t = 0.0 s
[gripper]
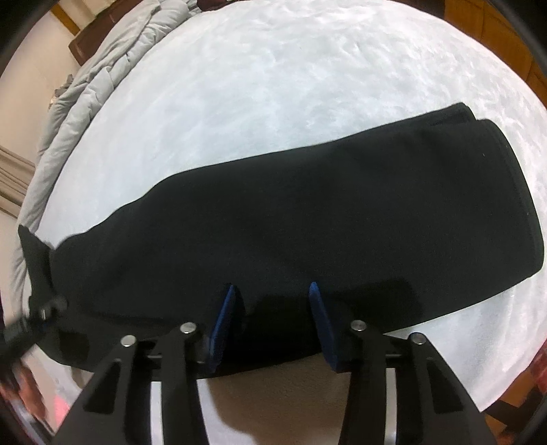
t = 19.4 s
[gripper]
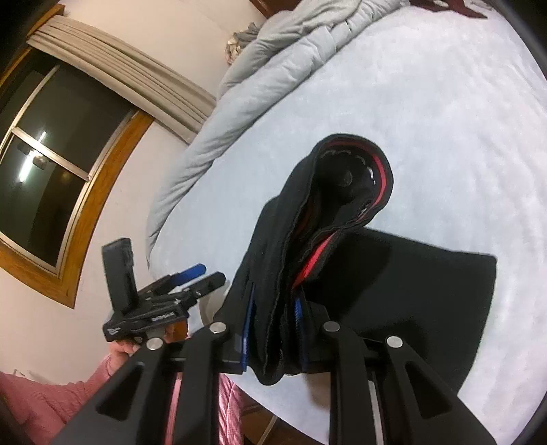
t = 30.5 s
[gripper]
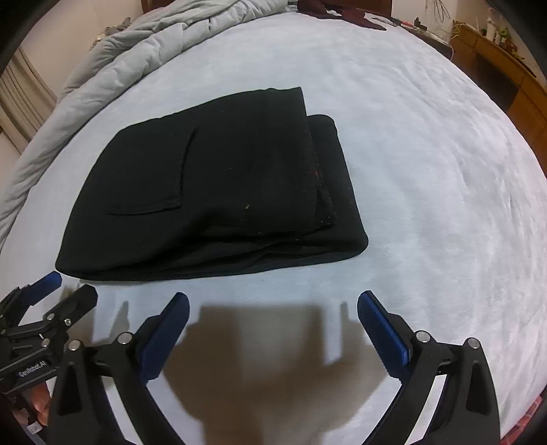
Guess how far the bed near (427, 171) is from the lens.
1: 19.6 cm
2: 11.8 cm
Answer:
1
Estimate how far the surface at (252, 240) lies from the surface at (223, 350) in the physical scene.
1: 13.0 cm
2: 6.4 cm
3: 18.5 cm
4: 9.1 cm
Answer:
4
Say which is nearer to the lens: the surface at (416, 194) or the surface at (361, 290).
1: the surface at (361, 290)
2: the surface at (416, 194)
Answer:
1
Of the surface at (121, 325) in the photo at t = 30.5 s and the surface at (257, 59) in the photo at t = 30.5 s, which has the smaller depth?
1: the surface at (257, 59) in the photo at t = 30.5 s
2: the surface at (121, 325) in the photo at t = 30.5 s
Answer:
2
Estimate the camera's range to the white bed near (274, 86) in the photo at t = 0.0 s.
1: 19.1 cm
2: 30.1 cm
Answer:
1
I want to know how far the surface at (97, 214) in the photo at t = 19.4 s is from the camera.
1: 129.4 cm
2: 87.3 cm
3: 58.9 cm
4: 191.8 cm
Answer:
2
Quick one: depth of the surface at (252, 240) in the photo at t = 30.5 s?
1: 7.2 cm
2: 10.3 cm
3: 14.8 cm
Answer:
3
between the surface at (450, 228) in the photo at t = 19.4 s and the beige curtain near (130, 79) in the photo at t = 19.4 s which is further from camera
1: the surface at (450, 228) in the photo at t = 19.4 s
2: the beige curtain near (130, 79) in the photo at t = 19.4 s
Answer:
2
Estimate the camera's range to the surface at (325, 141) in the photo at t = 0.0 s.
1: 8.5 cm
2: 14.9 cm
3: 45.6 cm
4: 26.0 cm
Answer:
2
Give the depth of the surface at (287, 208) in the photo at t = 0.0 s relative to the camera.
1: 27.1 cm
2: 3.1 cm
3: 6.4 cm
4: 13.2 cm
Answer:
4
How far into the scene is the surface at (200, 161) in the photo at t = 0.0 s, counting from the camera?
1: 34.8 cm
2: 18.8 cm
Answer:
2
